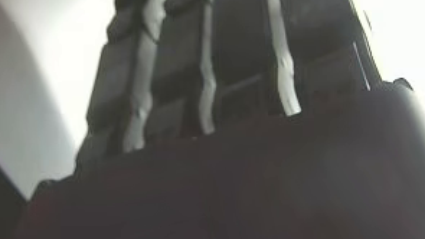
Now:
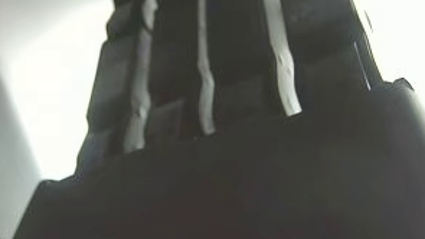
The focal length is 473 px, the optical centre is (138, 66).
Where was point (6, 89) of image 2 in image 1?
[34, 57]
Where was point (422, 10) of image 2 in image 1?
out of view
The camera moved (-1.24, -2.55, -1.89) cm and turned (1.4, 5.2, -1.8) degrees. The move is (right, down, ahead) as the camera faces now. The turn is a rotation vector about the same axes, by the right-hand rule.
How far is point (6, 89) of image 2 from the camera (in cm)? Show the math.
In image 1: (34, 57)
Lens distortion: small
Corrected for the turn = (34, 57) rotated by (-1.4, -5.2, 1.8) degrees = (-12, 64)
Disparity in y = 64 - 89 = -25 px
Pixels from centre = 64 - 66 = -2 px
Depth = (focal length * move down - pixels from centre * move ahead) / disparity = (473 * (-2.55) - (-2) * (-1.89)) / (-25) = (-1206.15 - 3.78) / (-25) = -1209.93 / (-25) = 48.4 cm
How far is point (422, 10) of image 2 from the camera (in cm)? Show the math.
In image 1: out of view, so can't triangulate
Depth by eye ~ 32.3 cm
